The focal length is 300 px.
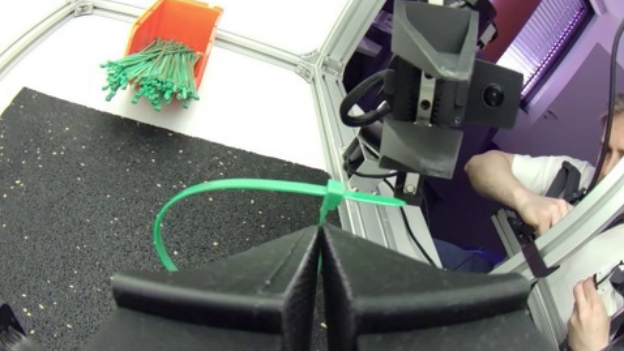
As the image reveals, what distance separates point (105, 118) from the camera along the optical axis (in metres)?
0.369

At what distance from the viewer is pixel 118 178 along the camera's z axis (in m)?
0.328

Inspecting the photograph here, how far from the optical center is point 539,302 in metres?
0.465

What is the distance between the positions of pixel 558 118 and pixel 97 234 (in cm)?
402.1

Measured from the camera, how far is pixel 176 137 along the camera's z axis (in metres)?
0.418

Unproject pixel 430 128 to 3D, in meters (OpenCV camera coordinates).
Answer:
(0.075, -0.029, 0.175)

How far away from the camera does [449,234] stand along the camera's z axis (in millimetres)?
1511

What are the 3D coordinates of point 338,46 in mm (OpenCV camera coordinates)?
(69, -335, 715)

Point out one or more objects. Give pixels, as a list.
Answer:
- looped green cable tie [240, 184]

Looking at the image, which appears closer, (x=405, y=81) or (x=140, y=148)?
(x=405, y=81)

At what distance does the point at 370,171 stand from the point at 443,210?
1.081 metres

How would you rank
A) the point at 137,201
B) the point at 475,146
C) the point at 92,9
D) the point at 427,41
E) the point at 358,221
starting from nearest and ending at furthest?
the point at 427,41
the point at 137,201
the point at 358,221
the point at 92,9
the point at 475,146

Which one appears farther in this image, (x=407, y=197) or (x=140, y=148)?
(x=140, y=148)

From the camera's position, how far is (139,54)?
40.4 centimetres

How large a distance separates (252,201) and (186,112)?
0.207 metres

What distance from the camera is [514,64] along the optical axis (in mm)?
2804

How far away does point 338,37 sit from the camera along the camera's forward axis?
69.6 cm

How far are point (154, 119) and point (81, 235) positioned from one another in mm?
234
